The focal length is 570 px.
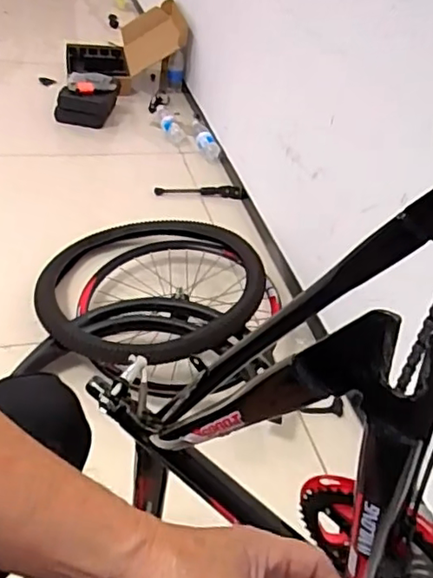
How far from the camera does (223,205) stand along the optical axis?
1756mm

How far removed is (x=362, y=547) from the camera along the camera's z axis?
13.65 inches

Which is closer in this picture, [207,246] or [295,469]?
[295,469]

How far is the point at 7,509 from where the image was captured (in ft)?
1.10

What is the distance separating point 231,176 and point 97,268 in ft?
2.05

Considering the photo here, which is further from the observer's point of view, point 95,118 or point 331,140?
point 95,118

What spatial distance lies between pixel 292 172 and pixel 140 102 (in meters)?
0.94

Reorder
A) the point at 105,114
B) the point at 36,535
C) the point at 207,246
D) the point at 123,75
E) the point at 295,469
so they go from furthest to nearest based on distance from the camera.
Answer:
the point at 123,75
the point at 105,114
the point at 207,246
the point at 295,469
the point at 36,535

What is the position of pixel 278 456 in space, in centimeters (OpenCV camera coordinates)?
(12.2, 31.9, 120.0)

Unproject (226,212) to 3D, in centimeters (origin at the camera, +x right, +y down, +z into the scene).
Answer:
(2.9, -24.5, 174.3)

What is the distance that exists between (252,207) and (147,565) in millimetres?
1428

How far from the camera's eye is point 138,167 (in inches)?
72.49

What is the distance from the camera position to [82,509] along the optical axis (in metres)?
0.35

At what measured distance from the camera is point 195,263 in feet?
4.97

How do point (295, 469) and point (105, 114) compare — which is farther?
point (105, 114)

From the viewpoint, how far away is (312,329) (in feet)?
4.55

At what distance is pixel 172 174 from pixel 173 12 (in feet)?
2.74

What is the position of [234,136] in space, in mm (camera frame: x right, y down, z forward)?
(67, -569, 2037)

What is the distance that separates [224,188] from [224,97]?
1.654 feet

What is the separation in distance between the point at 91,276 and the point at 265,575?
106.6cm

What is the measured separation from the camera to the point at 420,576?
0.51m

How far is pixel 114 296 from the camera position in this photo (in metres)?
1.36

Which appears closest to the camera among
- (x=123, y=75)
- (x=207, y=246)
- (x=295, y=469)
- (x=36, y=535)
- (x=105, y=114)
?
(x=36, y=535)
